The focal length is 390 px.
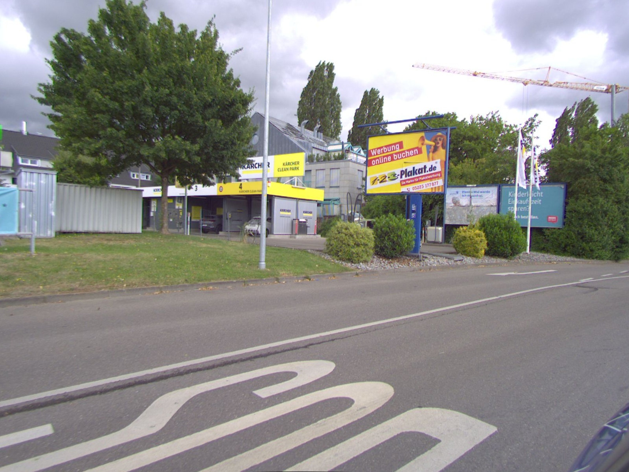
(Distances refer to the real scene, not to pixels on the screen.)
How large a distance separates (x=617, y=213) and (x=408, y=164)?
50.5 ft

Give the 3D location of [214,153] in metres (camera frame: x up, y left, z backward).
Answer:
(2.75, 3.47, -13.41)

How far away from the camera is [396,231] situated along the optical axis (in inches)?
568

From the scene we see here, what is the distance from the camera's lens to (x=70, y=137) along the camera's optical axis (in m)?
12.5

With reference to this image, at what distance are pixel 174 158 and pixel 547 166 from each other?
26.6 meters

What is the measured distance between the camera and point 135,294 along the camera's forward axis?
24.9ft

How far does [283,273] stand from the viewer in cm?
1043

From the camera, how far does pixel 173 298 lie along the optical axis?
7.46 metres

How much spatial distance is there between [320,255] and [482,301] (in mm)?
6013

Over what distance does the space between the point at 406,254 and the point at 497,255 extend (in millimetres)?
6892

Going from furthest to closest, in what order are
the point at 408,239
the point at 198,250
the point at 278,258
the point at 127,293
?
the point at 408,239 → the point at 278,258 → the point at 198,250 → the point at 127,293

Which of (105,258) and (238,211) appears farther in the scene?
(238,211)

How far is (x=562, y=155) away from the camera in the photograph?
2597 centimetres

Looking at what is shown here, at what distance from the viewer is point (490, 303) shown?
859 cm

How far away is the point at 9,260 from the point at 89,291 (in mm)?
2170

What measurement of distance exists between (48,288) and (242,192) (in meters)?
19.7

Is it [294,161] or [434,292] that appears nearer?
[434,292]

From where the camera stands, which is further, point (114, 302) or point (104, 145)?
point (104, 145)

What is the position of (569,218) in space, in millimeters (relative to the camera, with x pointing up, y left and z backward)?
(1027, -15725, -24518)

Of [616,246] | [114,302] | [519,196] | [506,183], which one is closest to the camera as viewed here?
[114,302]

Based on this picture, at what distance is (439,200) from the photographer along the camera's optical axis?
3060cm

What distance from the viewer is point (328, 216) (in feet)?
122

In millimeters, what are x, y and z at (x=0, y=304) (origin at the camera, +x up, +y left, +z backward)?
(-1073, 5088, -6192)
